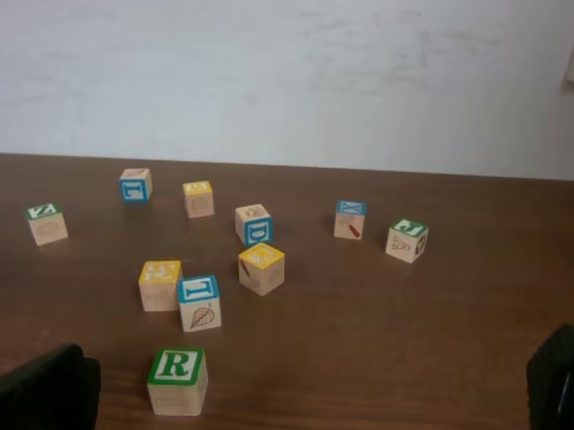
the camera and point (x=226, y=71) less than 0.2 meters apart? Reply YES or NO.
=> NO
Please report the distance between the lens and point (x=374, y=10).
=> around 0.519 meters
